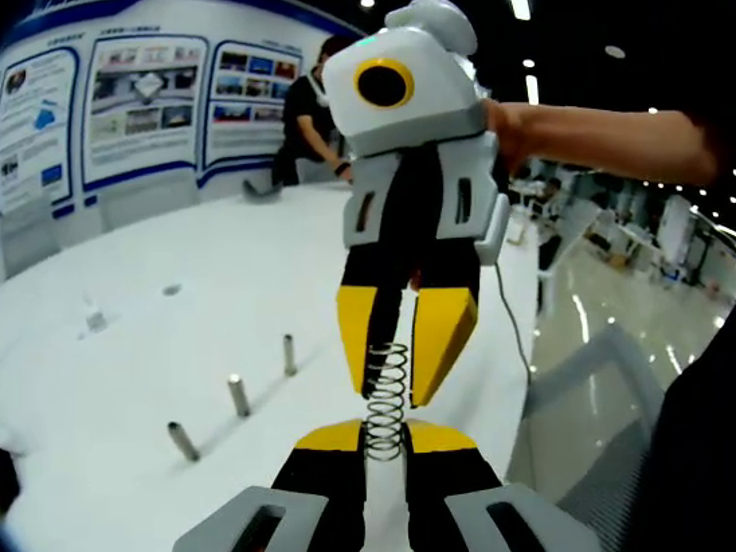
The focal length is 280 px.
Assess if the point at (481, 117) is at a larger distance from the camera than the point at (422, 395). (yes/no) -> yes
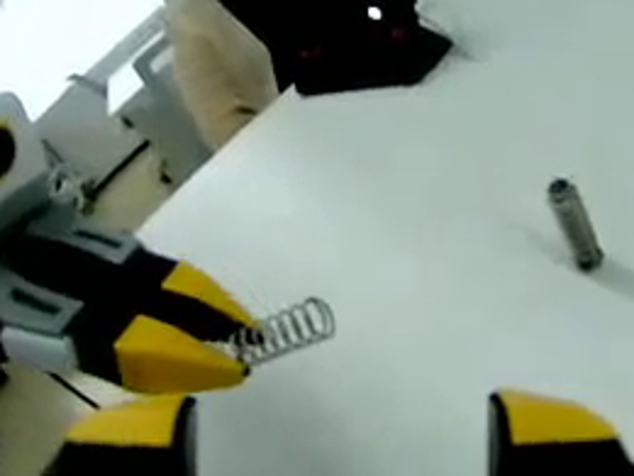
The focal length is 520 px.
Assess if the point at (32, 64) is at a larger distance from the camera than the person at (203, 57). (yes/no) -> yes
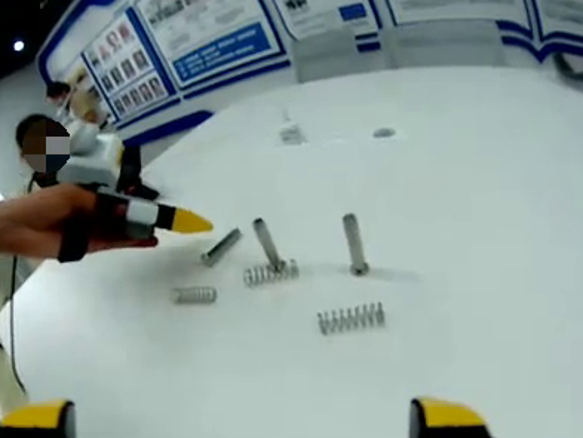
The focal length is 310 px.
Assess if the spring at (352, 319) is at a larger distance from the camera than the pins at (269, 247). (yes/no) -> no
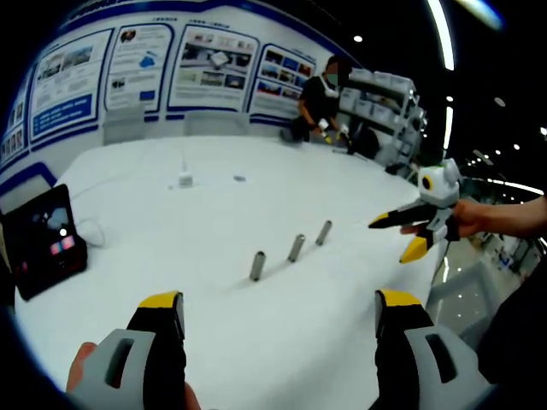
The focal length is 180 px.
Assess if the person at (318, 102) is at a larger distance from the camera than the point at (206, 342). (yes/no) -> yes
